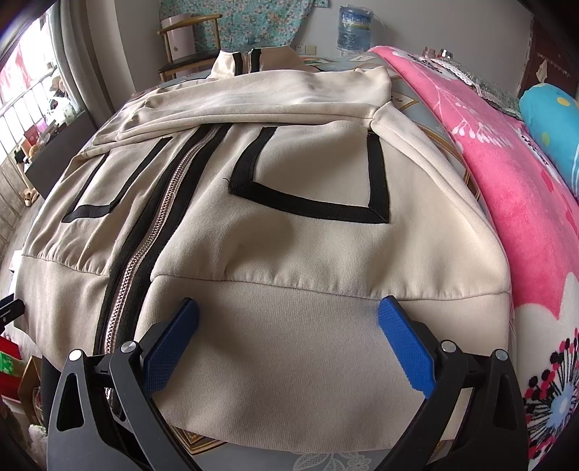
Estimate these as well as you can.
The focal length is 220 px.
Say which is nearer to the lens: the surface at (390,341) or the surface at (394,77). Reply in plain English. The surface at (390,341) is closer to the camera.
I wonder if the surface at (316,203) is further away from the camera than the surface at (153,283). Yes.
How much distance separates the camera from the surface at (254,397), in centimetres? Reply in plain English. Somewhere near 8.4 cm.
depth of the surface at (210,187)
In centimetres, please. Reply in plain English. Approximately 13.9 cm.
